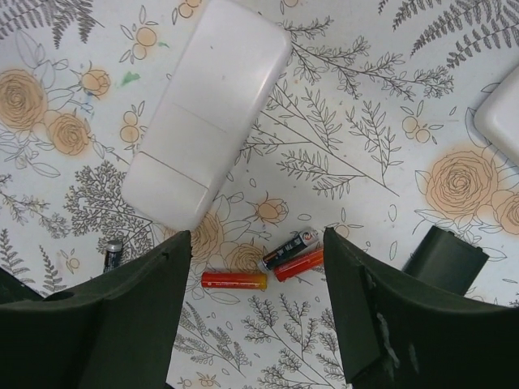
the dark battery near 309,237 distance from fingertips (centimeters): 5.8
